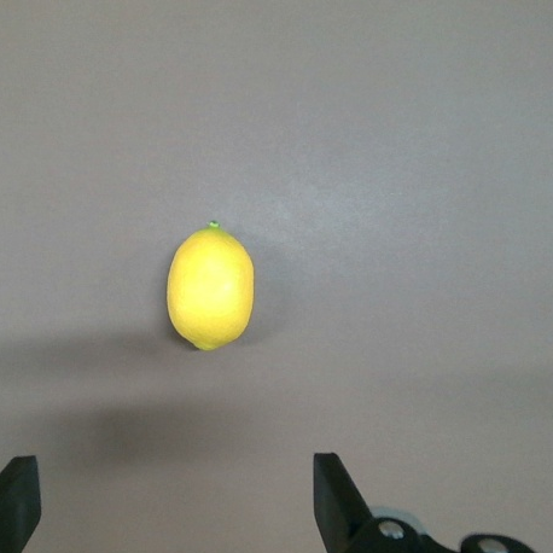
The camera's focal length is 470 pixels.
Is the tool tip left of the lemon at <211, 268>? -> Yes
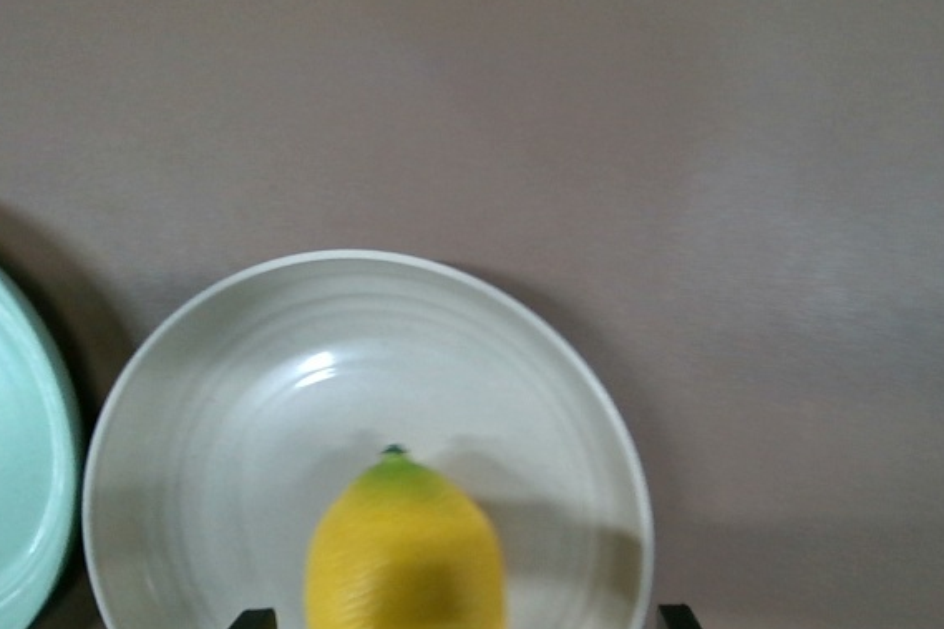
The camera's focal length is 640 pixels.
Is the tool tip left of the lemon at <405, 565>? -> No
